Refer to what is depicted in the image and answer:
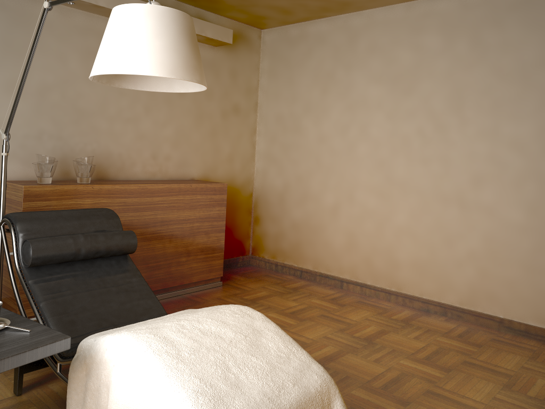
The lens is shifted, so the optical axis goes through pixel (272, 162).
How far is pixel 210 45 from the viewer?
4437 millimetres

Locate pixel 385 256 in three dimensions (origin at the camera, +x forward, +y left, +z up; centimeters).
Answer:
(394, -94, -79)

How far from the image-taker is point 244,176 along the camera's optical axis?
4860mm

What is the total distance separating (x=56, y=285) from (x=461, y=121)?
9.59ft

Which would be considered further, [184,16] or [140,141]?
[140,141]

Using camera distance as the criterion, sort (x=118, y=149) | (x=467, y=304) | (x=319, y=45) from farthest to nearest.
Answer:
(x=319, y=45) > (x=118, y=149) > (x=467, y=304)

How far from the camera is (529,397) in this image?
2380mm

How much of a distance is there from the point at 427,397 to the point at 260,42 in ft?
12.0

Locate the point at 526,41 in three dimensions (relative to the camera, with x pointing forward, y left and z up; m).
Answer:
(3.27, -1.76, 0.84)

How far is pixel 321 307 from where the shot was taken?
366 centimetres

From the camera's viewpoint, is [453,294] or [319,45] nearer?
[453,294]

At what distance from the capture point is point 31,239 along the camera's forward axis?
2216 mm

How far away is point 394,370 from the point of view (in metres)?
2.61

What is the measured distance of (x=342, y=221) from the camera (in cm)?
423

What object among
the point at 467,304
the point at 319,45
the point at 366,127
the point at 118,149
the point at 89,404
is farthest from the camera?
the point at 319,45

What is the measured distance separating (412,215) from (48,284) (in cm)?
270

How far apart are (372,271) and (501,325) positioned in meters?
1.05

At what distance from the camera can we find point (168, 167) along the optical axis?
13.6ft

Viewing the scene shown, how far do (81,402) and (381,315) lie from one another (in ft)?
7.84

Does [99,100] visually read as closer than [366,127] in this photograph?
Yes

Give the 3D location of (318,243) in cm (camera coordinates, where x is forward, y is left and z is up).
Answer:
(440, -43, -76)

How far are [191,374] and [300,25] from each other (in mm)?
3755

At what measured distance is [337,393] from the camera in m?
1.68
